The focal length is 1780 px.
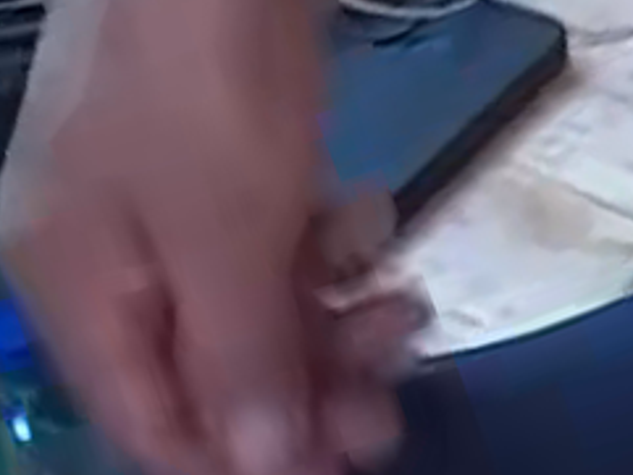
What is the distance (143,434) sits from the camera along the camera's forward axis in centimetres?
33.5

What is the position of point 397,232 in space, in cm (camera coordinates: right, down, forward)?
(2.6, -0.2, 57.1)

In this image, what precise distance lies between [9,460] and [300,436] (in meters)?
0.39

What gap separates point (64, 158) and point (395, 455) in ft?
0.30

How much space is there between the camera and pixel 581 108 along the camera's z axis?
0.63m

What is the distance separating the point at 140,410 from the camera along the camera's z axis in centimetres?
33.2

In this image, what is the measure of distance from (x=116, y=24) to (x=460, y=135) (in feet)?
1.01

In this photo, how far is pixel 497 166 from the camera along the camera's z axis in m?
0.60

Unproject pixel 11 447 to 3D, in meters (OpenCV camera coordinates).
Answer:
(-0.120, 0.083, 0.707)

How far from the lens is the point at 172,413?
33.3cm

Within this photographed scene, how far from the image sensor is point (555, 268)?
550 millimetres

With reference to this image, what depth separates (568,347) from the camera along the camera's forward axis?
39.4 centimetres

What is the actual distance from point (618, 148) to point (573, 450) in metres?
0.27

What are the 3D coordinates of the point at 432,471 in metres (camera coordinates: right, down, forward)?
(0.023, 0.046, 0.350)

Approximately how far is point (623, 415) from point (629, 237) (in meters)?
0.21

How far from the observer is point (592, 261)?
1.810 ft

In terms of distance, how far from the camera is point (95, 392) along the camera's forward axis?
333 mm
